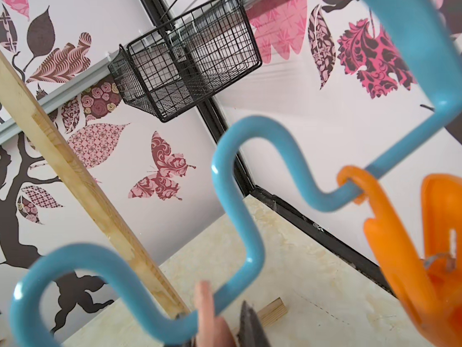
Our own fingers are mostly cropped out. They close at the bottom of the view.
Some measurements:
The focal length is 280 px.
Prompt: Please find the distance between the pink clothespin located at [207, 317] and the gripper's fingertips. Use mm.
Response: 23

